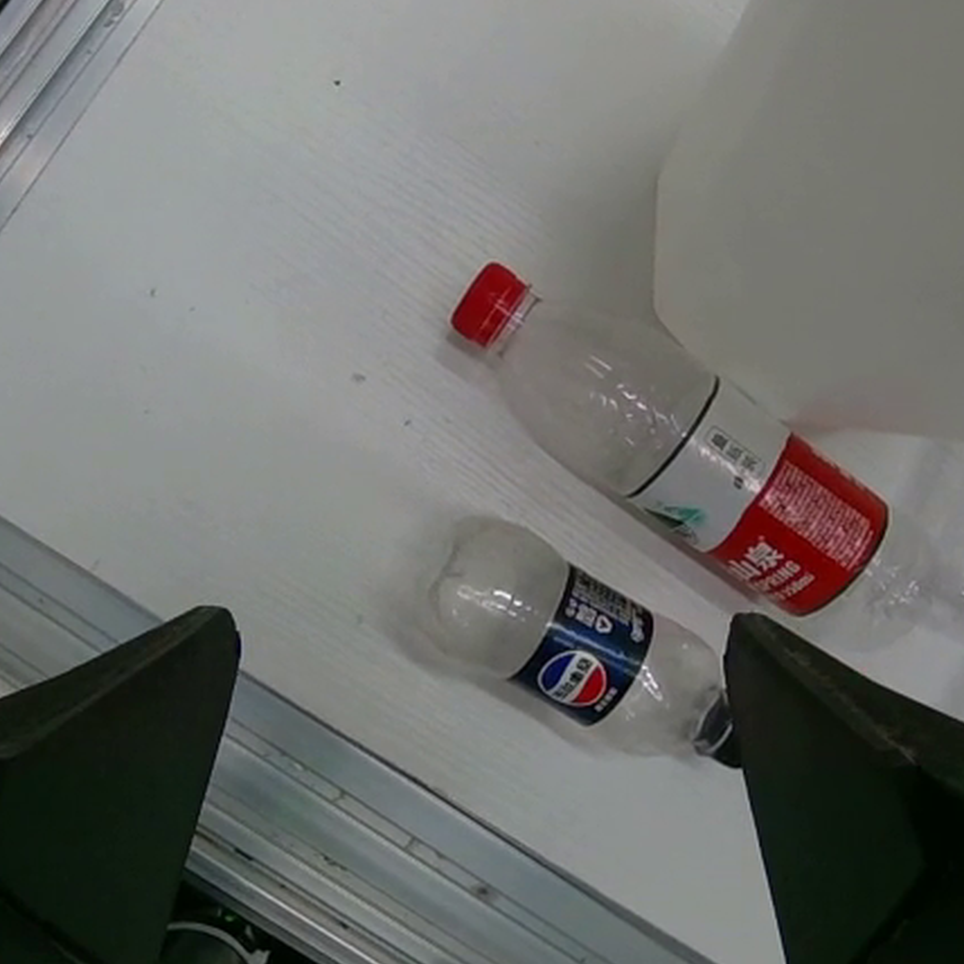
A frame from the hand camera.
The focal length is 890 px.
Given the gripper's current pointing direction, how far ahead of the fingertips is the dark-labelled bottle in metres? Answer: Around 0.099m forward.
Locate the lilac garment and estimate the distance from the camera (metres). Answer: I don't see the lilac garment anywhere in the frame.
